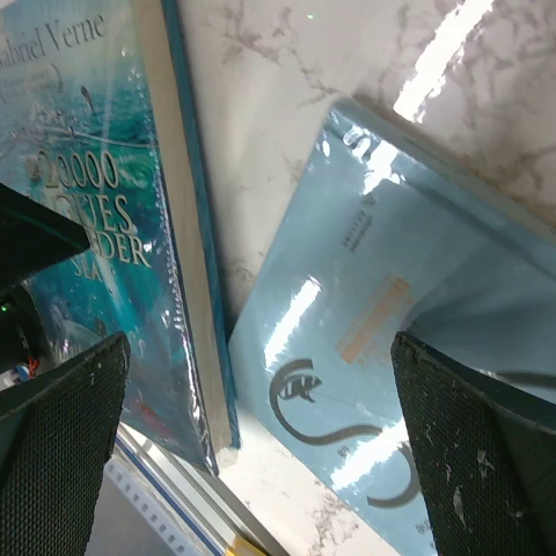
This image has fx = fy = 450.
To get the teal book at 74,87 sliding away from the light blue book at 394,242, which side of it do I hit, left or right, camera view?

right

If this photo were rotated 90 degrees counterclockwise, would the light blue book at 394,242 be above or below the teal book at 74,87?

above

